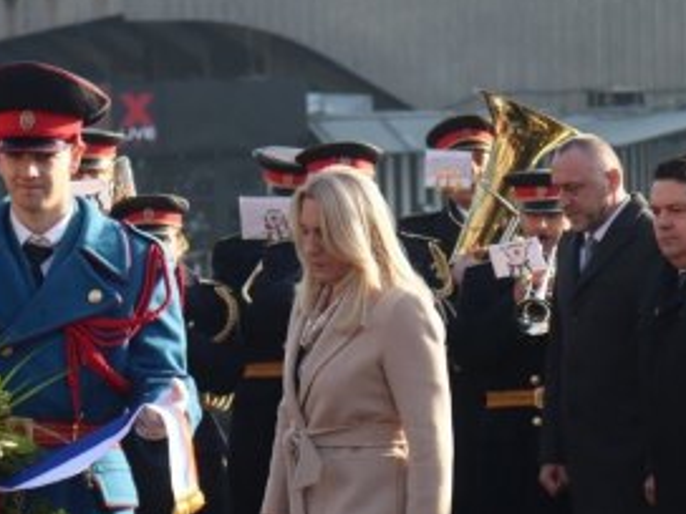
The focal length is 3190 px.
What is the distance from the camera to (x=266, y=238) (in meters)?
11.9

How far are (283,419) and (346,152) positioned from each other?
12.2 feet

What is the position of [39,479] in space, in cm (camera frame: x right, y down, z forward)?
(-71, 52, 745)

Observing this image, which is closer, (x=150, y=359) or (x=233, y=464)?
(x=150, y=359)

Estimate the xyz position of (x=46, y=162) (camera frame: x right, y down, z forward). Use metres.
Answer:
(-0.73, -0.23, 7.89)

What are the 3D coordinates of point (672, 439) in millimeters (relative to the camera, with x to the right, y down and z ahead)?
(942, 523, 9106)

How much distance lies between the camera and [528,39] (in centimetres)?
4555

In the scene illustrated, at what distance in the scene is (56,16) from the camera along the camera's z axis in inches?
2033

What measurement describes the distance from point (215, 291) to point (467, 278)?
0.98 m

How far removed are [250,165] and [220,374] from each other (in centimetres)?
2580

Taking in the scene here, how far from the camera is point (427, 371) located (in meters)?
7.97

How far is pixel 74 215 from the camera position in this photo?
26.0ft

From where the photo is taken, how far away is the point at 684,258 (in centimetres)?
912

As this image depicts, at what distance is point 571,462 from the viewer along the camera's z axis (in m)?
10.2

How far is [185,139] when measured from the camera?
37956 mm

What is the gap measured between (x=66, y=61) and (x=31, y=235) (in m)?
48.0

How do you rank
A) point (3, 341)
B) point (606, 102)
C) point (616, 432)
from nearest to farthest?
1. point (3, 341)
2. point (616, 432)
3. point (606, 102)

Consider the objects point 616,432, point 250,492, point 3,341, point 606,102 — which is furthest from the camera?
point 606,102

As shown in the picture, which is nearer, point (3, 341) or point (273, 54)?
point (3, 341)

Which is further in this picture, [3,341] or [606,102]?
[606,102]

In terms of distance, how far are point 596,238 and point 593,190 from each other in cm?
15

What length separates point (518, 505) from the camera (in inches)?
458

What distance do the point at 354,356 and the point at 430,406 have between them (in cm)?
23
